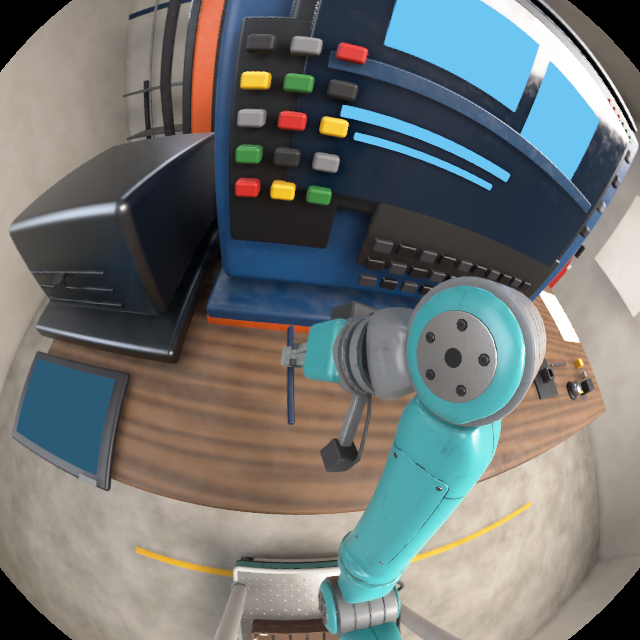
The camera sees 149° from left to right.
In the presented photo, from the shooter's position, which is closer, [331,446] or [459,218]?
[331,446]

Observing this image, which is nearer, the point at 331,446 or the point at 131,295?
the point at 331,446

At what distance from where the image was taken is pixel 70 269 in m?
0.305

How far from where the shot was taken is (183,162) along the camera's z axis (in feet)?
1.249

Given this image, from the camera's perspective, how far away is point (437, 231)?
15.34 inches

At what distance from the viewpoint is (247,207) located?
0.358 metres

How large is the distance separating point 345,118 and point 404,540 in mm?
452

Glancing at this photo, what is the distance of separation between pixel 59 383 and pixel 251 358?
49.7 centimetres

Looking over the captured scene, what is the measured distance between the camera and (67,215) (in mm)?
222

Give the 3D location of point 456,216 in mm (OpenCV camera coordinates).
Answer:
(242, -184, 360)

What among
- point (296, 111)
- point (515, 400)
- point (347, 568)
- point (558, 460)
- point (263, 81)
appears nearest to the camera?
point (515, 400)

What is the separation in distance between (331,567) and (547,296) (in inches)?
70.71

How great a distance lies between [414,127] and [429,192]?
114mm

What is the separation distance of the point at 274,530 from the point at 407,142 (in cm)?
144.3

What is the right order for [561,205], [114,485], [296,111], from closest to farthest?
[296,111] < [561,205] < [114,485]

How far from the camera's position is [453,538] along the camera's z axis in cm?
87.7

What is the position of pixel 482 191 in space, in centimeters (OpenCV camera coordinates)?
(27.8, -22.0, 31.2)

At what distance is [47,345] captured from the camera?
3.396 feet

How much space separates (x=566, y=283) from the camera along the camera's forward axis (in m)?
2.080

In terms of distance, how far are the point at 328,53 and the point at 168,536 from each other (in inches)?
65.98

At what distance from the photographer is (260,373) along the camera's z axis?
48.3 cm

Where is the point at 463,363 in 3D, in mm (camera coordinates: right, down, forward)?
(63, 19, 93)

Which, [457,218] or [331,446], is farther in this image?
[457,218]
